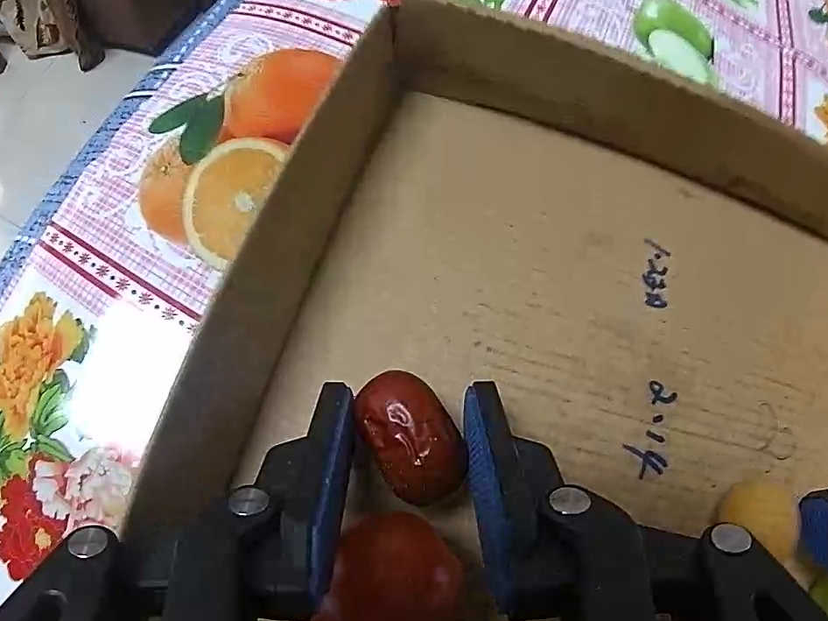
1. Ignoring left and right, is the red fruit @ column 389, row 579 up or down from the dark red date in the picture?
down
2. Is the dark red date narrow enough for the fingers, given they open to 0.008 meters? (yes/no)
no
